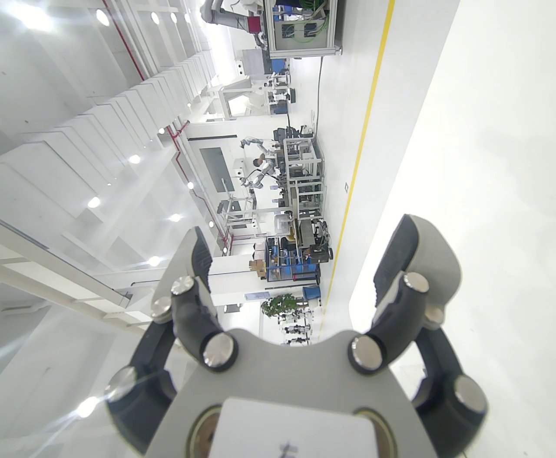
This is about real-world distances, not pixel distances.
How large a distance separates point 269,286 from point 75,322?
3916 millimetres

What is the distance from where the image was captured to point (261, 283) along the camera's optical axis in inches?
221.20

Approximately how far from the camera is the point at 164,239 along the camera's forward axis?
5.26 meters

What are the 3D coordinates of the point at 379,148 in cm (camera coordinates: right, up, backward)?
(79.4, 61.3, -179.6)

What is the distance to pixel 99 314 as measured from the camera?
4.09 metres

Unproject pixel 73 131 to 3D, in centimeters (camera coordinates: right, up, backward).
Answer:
(-330.3, 124.1, -288.0)

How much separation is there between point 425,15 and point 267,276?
5564 mm

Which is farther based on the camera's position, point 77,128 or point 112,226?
point 112,226

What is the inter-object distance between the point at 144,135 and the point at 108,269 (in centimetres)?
283.7

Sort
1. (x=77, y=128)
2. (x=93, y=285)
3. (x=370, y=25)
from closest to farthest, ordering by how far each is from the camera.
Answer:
1. (x=370, y=25)
2. (x=77, y=128)
3. (x=93, y=285)

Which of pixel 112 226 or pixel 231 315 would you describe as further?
pixel 231 315

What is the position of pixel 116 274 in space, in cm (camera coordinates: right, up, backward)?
(-357.2, -121.7, -387.8)

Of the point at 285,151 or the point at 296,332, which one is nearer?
the point at 285,151

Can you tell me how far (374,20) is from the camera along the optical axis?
1629 mm

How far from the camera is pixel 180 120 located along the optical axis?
5970 millimetres

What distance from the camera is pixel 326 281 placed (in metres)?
4.85

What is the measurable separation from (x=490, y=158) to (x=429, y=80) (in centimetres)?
131.5

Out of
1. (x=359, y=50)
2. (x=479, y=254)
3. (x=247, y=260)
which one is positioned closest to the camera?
(x=479, y=254)

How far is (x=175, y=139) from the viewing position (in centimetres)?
574.5

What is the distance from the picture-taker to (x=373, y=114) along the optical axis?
1837 mm

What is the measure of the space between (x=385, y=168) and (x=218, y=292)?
553.9 cm

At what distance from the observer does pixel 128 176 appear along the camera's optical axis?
4.35 metres

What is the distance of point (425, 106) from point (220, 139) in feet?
23.32
